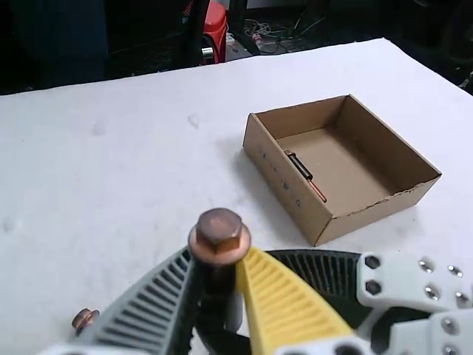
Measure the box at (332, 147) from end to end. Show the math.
Actual size ~ 19.4 cm
Endpoints: (302, 103), (381, 218)
Apparent size = sqrt((381 - 302)**2 + (218 - 103)**2) = 140 px
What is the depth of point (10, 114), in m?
0.477
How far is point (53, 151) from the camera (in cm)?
42.8
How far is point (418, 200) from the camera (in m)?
0.437
